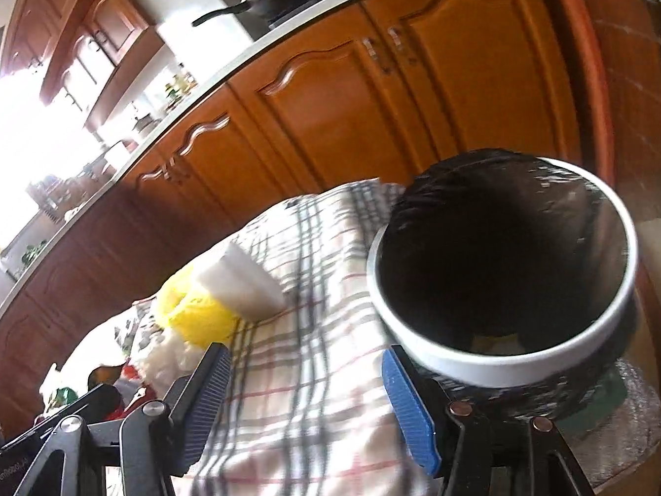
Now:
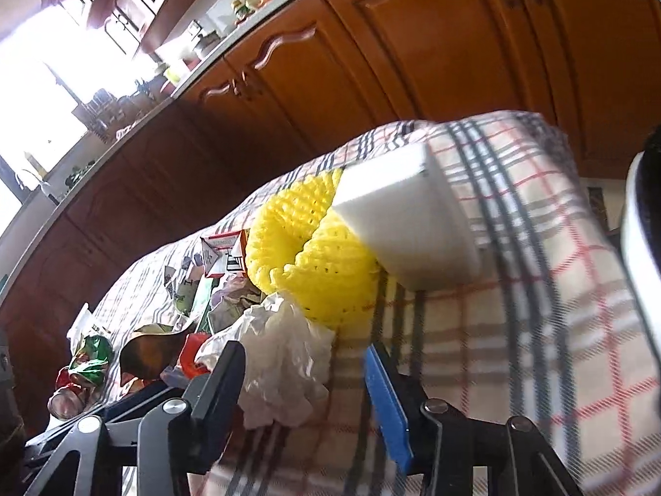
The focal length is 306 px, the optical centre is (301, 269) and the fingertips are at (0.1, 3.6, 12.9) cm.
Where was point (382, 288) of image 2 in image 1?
[238, 324]
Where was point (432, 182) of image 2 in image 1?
[227, 263]
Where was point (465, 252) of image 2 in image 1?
[265, 296]
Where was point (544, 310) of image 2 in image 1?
[317, 319]
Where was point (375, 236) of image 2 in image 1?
[212, 293]
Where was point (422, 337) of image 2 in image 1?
[252, 346]
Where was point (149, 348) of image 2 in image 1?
[105, 376]
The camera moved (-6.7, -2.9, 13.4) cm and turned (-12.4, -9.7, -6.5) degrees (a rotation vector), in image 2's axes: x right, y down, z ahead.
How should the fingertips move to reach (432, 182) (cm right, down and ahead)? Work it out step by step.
Same point in image 1: (227, 263)
Lens distortion: too large to triangulate
Depth ≈ 11.2 cm
Right of the camera ≈ 5.3 cm
Down from the camera ≈ -3.5 cm
From the fingertips = (right, down, depth) - fingertips = (5.3, -3.5, 11.2) - (0.1, 3.6, 12.9) = (5.2, -7.1, -1.7) cm
Between the fingers? no
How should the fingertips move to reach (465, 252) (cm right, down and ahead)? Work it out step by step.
Same point in image 1: (265, 296)
Lens distortion: too large to triangulate
Depth ≈ 13.7 cm
Right of the camera ≈ 8.2 cm
Down from the camera ≈ -0.8 cm
From the fingertips = (right, down, depth) - fingertips = (8.2, -0.8, 13.7) - (0.1, 3.6, 12.9) = (8.1, -4.4, 0.8) cm
Between the fingers? no
